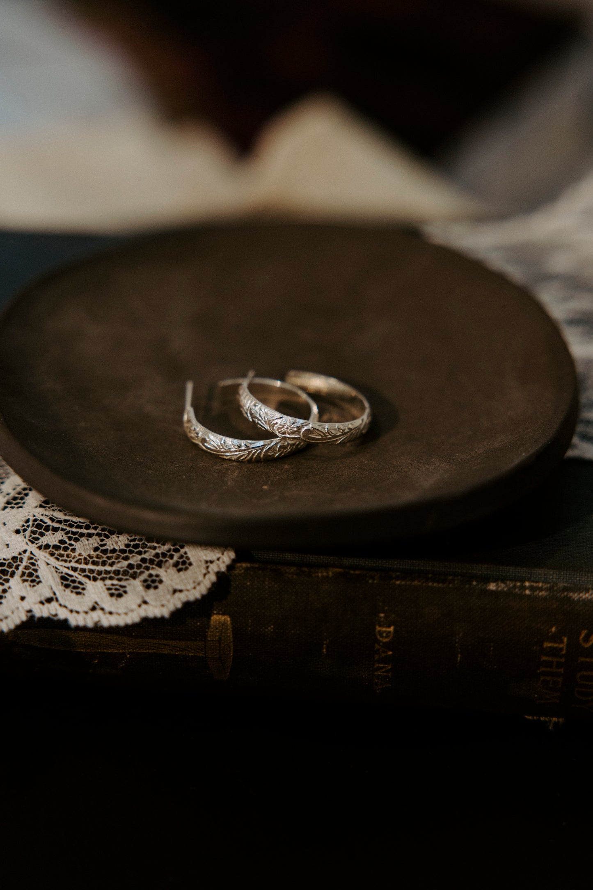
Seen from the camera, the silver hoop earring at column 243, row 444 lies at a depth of 186 mm.
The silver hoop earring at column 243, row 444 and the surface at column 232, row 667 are 42 mm apart.
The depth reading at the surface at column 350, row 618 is 184 mm.
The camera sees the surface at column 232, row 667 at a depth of 189 mm.
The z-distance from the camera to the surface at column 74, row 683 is 198 mm.
